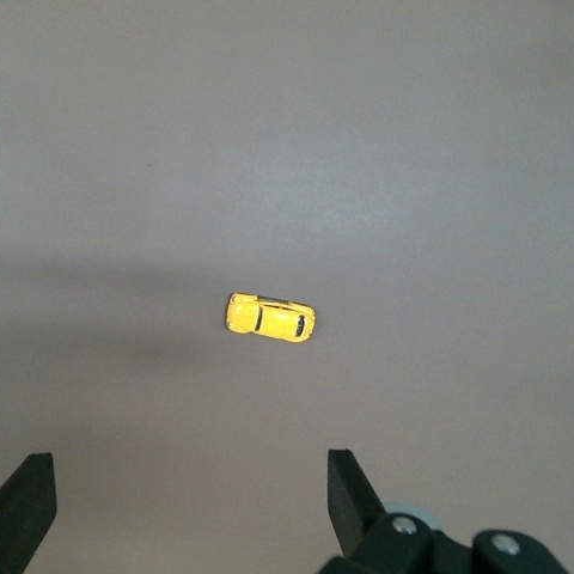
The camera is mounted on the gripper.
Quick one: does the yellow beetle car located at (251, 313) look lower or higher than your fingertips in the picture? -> higher
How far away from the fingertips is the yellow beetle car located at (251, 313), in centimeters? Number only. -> 39.6
